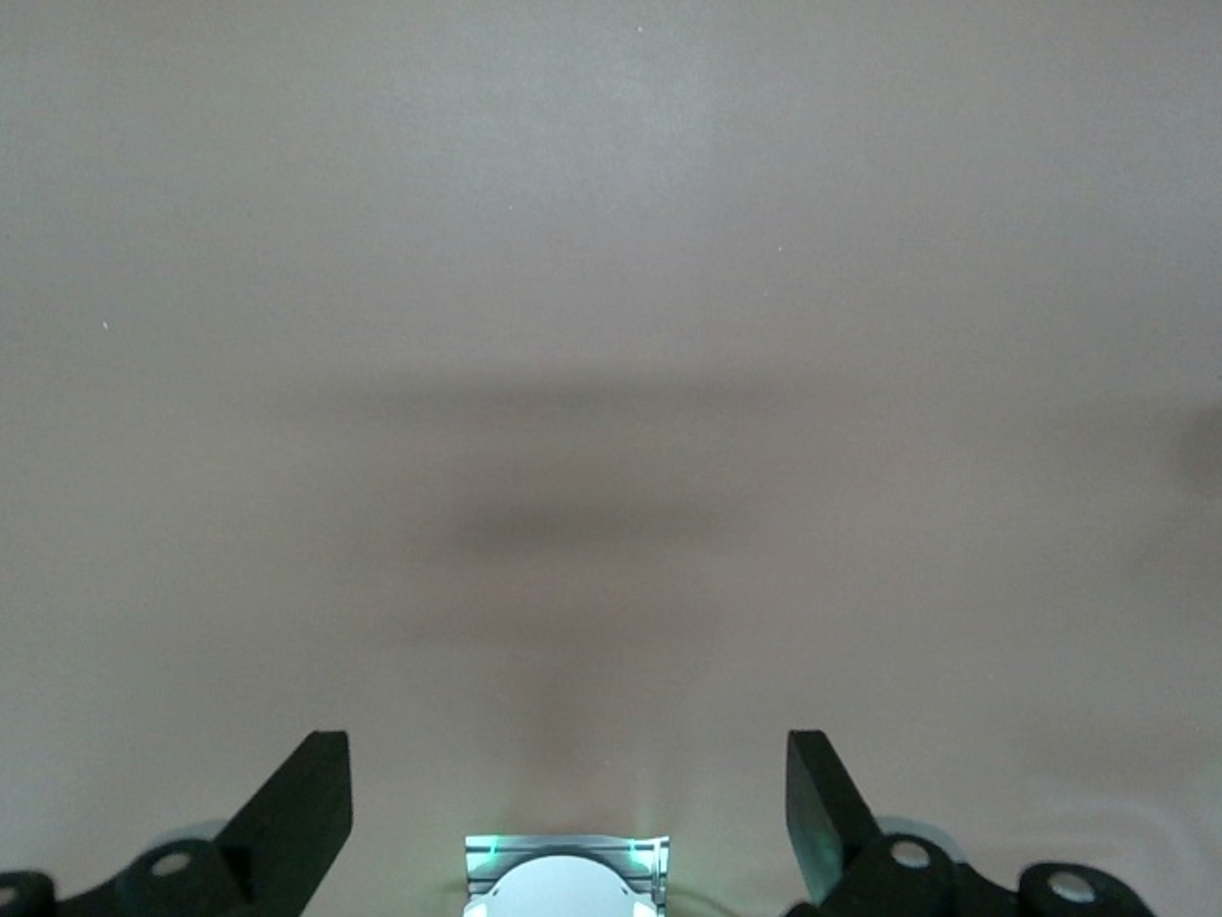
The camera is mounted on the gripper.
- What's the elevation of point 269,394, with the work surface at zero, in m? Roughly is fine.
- 0.00 meters
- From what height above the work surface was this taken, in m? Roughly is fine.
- 0.56 meters
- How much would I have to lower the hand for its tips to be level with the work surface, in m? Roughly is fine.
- 0.42 meters
